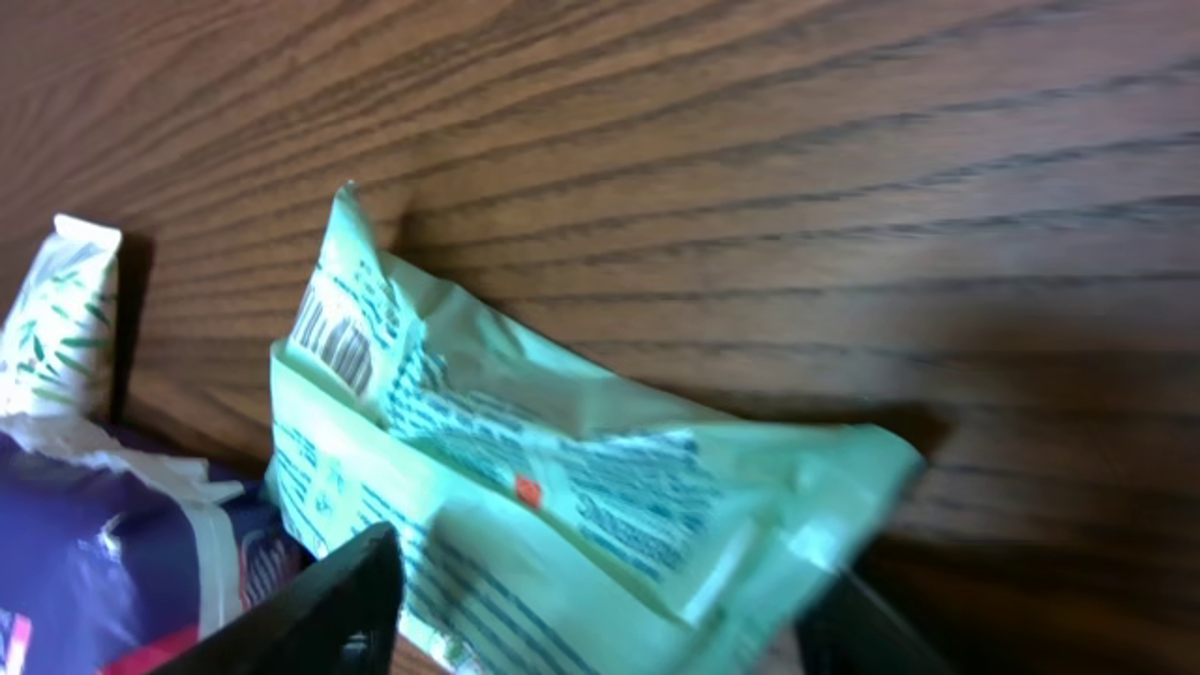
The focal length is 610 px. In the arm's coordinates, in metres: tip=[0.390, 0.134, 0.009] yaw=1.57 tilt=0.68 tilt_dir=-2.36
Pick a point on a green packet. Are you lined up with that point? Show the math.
Green packet: at (627, 524)
Spot straight below the gripper: (593, 558)
Offset right in the picture ≈ 0.005 m
Offset up in the picture ≈ 0.006 m
Picture right, in the arm's axes = (cos(yaw), sin(yaw)) = (cos(1.57), sin(1.57)) = (0.001, 1.000)
Picture up, in the arm's axes = (-sin(yaw), cos(yaw)) = (-1.000, 0.001)
Move = offset right · picture right + offset up · picture up = 0.005 · (0.001, 1.000) + 0.006 · (-1.000, 0.001) = (-0.006, 0.005) m
Target = tip + move = (0.390, 0.134) + (-0.006, 0.005) = (0.384, 0.139) m
Distance to move = √((-0.006)² + 0.005²) = 0.008 m
Lined up (within 0.02 m)? 0.008 < 0.02, so yes
